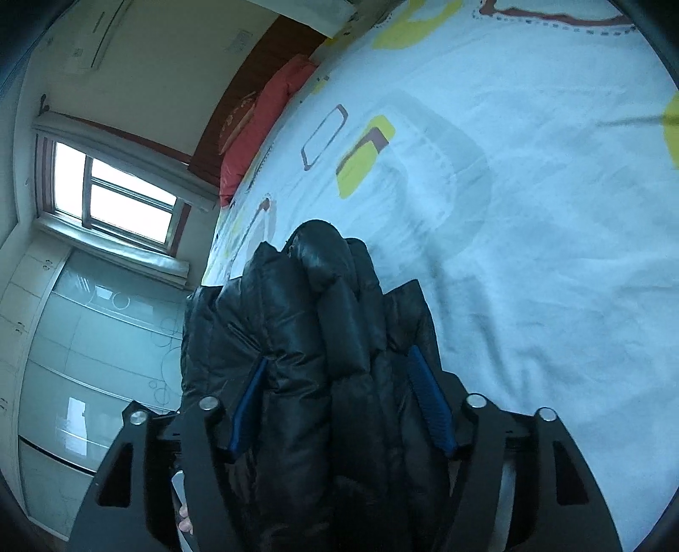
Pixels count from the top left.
Prompt: Find the distance between the spot at (x=428, y=288) and the camera. Answer in centimeters. Digits only.
Response: 12.6

Prompt: I need to know: is the spot at (x=349, y=286) over 6 cm from the camera?
Response: yes

Prompt: Depth ordering question: the spot at (x=440, y=291) in front of the spot at (x=394, y=120) relative to the camera?
Response: yes

Prompt: How much extra depth does the spot at (x=275, y=192) have over the spot at (x=296, y=433) (centimeters)? Digits only.
Response: 35.6

Prompt: Find the distance between the spot at (x=276, y=222) and the spot at (x=296, y=433). Answer in centimeters. Digits only.
Response: 32.8

